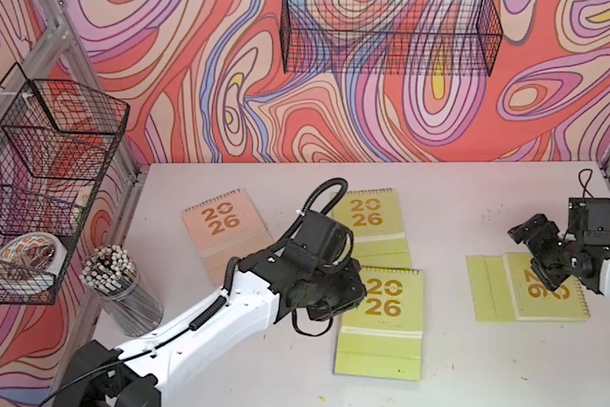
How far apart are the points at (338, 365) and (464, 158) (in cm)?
62.2
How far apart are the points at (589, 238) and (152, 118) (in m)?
0.942
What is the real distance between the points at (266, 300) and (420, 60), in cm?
69.3
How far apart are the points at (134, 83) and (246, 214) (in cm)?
36.6
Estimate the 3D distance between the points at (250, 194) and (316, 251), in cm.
55.6
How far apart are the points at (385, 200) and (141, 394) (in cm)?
79.0
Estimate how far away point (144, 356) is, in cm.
46.4
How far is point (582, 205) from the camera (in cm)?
76.4
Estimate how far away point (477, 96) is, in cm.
112.2
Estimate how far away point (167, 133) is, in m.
1.181
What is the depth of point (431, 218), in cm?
112.2
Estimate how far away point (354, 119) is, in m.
1.169
